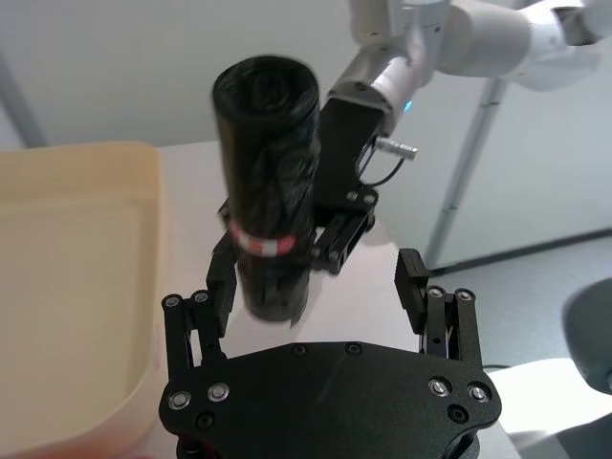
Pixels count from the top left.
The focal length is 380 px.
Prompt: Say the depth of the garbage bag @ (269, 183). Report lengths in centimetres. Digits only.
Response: 13.9

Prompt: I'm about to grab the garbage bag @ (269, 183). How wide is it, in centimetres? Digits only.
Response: 3.4

